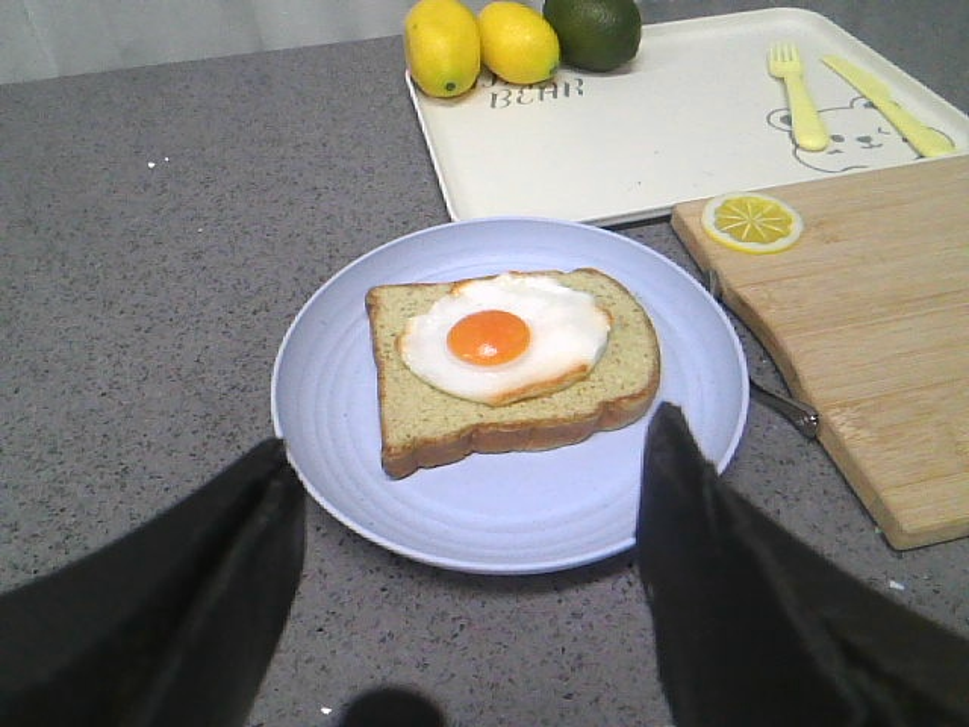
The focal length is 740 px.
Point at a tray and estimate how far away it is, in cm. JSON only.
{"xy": [688, 124], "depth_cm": 56.7}
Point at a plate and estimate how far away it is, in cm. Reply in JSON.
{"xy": [520, 511], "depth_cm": 33.3}
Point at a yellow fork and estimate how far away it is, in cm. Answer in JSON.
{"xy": [785, 67], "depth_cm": 61.3}
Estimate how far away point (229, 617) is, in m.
0.086
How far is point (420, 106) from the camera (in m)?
0.588
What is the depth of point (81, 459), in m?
0.365
